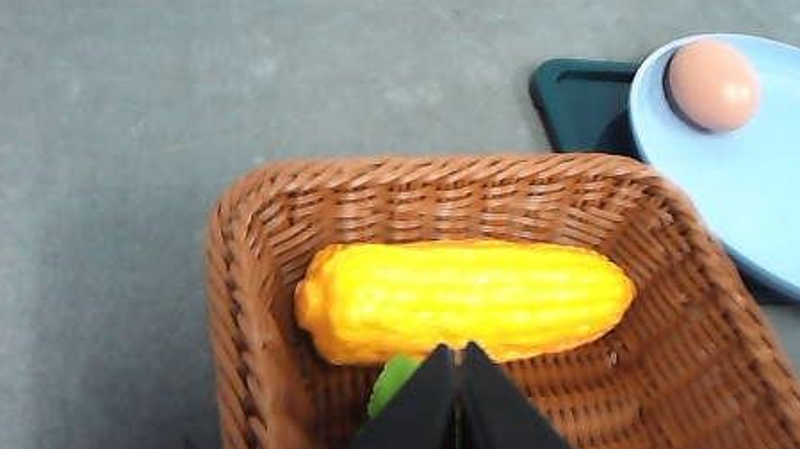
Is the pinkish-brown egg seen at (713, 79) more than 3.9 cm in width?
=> Yes.
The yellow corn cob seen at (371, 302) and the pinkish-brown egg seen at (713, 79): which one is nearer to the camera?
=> The yellow corn cob.
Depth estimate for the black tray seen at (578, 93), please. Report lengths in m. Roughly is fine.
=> 0.48 m.
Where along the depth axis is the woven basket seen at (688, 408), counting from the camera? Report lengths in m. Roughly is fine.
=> 0.32 m.
